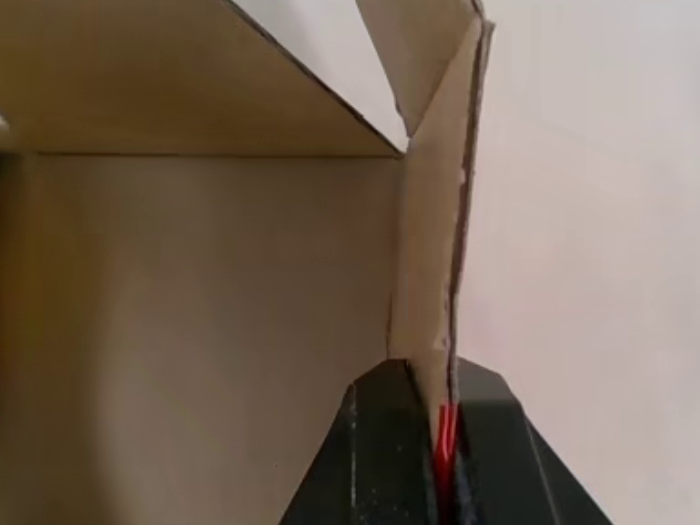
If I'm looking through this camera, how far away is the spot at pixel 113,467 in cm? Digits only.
13.3
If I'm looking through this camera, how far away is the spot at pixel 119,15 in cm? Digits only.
9.4
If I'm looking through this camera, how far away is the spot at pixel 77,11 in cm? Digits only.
9.5
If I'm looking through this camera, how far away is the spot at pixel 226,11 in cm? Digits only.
8.8
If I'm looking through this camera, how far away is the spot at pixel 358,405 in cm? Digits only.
7.4
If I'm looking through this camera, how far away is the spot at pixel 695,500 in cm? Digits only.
14.6
